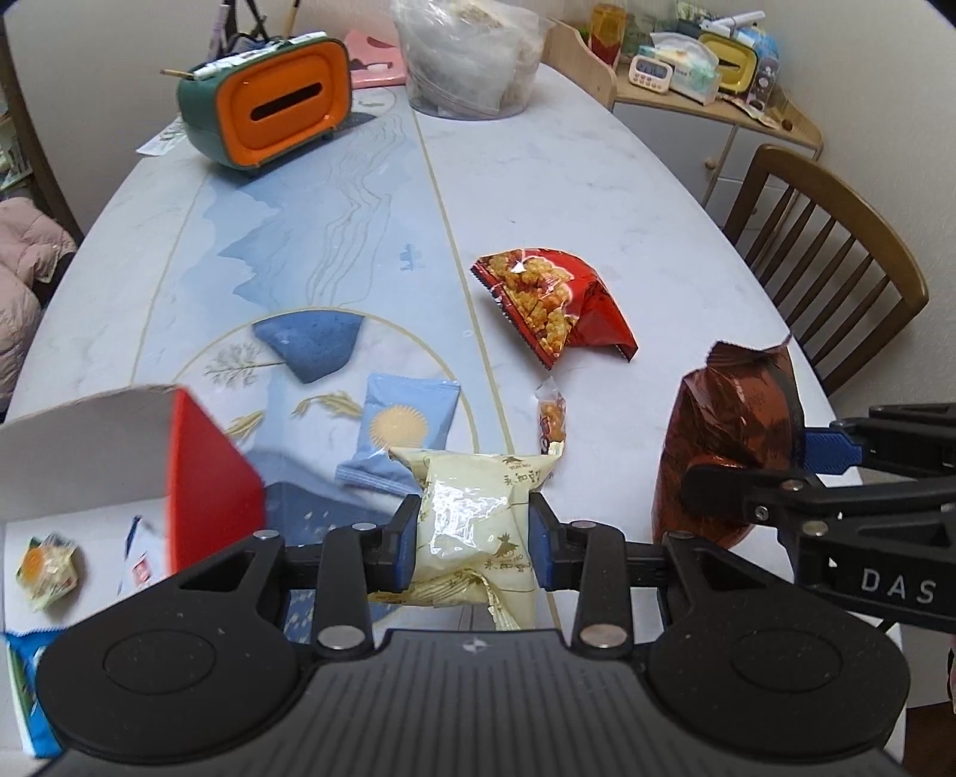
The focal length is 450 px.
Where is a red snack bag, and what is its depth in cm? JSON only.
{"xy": [556, 299], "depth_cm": 27.3}
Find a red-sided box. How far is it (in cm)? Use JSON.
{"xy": [210, 479], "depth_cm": 17.9}
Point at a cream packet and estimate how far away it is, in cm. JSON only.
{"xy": [472, 514], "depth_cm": 13.7}
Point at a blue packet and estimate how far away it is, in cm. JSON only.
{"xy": [401, 431], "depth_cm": 26.7}
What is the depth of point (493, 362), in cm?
31.8
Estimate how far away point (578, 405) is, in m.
0.303
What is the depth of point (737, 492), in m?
0.128
